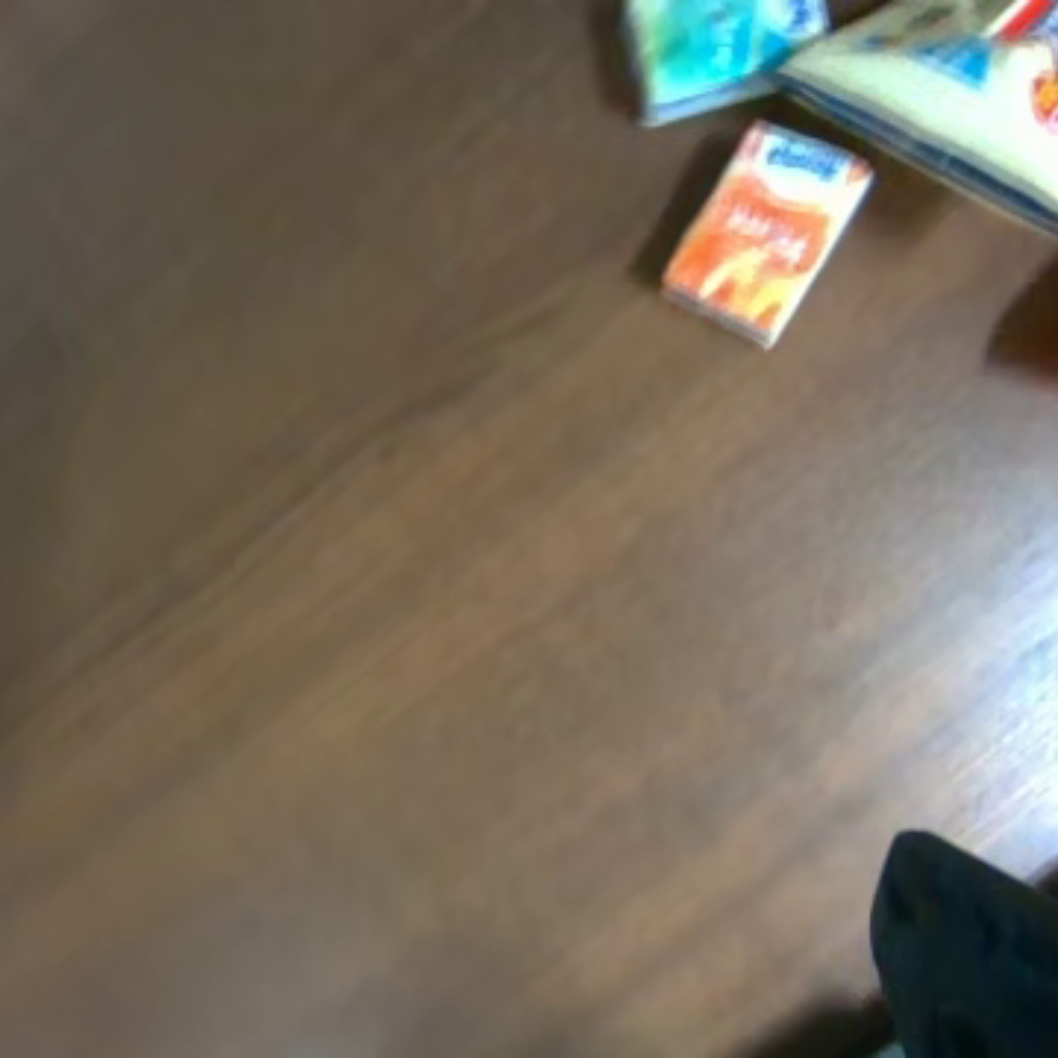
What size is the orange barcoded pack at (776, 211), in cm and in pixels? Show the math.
Real span ≈ 8.1 cm
Opposite edges: (714, 315), (819, 142)
Span in the image = √((819 − 714)² + (315 − 142)²) = 202 px
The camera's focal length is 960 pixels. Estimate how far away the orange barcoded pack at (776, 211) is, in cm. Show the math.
Distance = focal length × real span ÷ span in the image = 960 × 8.1 ÷ 202 = 38.5 cm
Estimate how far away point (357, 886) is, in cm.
43.8
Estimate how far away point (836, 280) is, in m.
0.408
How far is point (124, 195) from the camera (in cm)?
47.4
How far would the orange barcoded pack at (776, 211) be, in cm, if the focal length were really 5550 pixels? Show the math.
Distance = focal length × real span ÷ span in the image = 5550 × 8.1 ÷ 202 = 222.5 cm
